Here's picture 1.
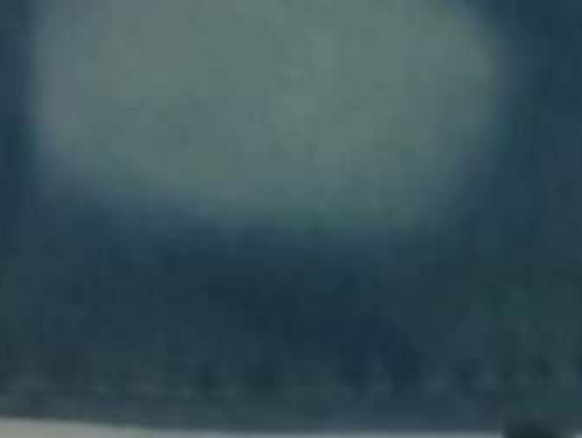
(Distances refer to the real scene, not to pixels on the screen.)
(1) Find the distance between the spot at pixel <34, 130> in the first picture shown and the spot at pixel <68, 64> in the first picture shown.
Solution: about 1.0 inches
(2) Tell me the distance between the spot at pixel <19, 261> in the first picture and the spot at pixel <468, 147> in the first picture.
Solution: about 6.5 inches
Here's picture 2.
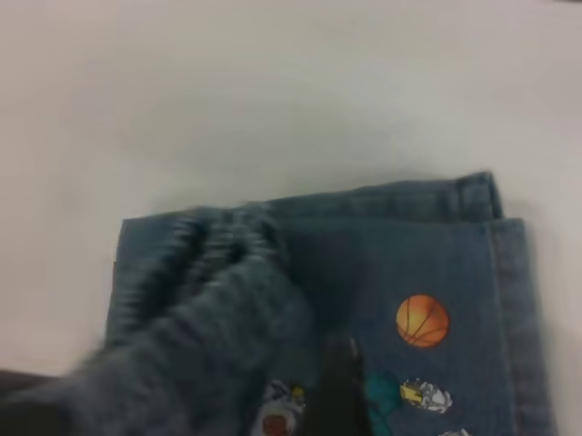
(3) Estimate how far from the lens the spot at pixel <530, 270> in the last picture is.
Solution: about 11.5 inches
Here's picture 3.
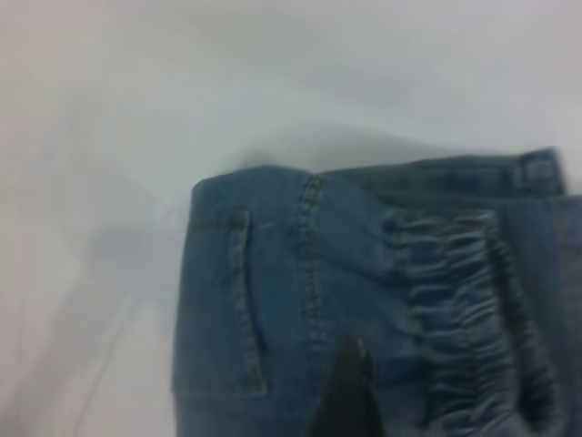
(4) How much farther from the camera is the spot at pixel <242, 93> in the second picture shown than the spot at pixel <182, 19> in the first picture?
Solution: 2.5 inches
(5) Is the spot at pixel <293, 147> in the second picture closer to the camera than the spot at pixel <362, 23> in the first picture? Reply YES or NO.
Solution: NO
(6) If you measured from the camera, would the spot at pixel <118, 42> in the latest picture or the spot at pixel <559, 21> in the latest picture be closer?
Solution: the spot at pixel <559, 21> in the latest picture
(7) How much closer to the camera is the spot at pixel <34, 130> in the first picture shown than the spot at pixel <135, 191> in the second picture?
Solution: 3.0 inches
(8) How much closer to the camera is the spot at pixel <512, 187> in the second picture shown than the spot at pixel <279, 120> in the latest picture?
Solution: 4.5 inches
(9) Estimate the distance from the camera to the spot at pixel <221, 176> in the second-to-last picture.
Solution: about 15.9 inches
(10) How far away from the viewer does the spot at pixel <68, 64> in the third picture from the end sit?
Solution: about 14.4 inches
